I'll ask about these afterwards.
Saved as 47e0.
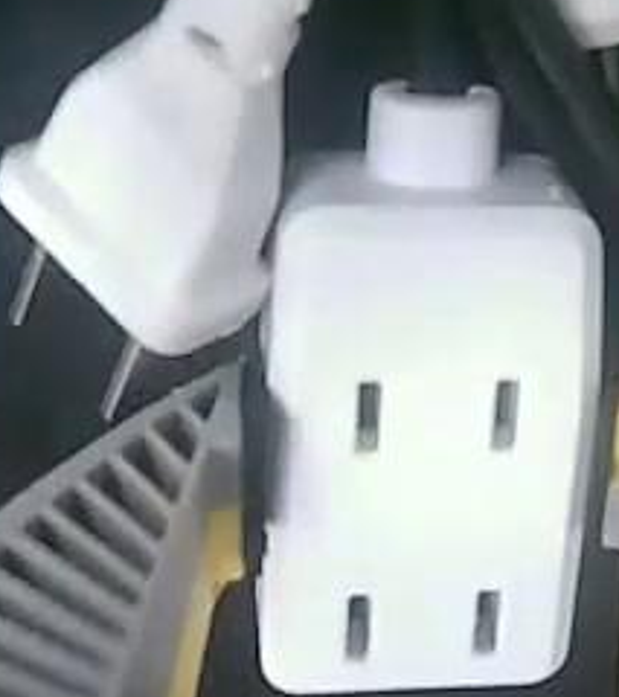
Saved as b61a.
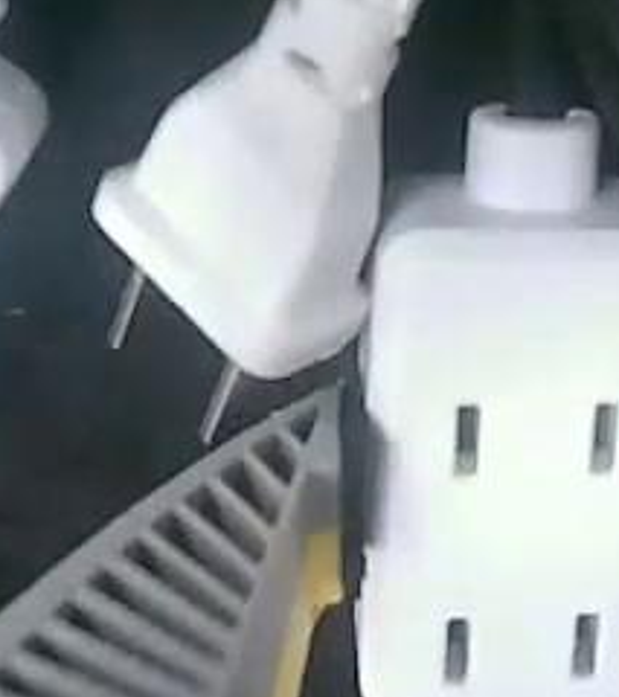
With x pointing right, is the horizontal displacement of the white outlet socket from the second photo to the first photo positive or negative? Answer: negative
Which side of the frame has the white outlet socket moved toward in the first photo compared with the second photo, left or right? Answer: left
